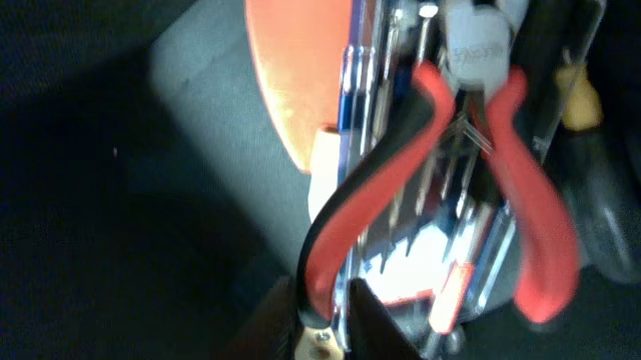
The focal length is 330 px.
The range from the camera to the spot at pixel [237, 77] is 11.9 centimeters.
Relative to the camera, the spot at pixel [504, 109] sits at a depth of 8.2 centimeters.
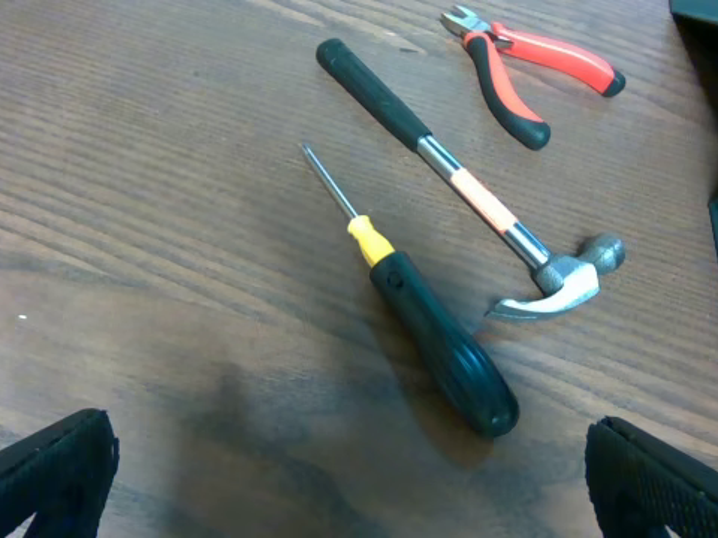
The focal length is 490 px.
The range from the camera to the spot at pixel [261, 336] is 18.6 centimeters.
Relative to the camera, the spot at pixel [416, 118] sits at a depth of 24.0 centimeters.
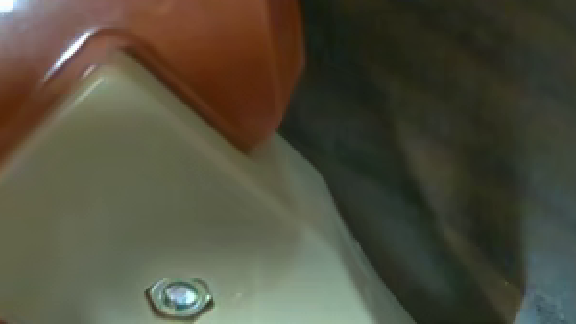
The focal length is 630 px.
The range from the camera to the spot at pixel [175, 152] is 6.0 centimeters.
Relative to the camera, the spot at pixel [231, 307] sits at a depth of 7.2 centimeters.
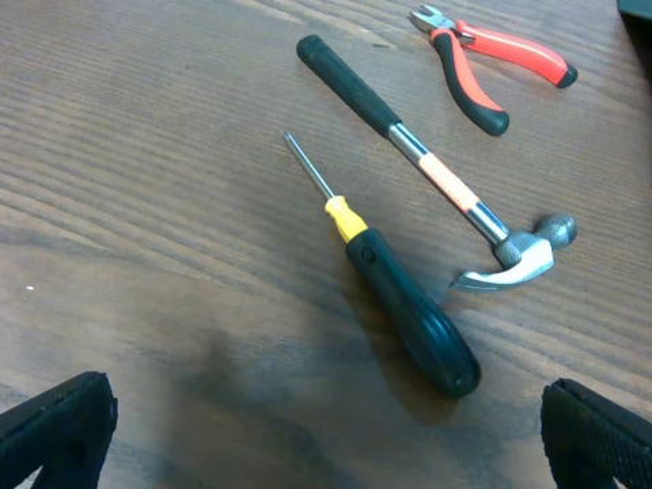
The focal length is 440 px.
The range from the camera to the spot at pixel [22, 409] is 7.3 centimeters.
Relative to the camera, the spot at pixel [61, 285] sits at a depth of 18.4 centimeters.
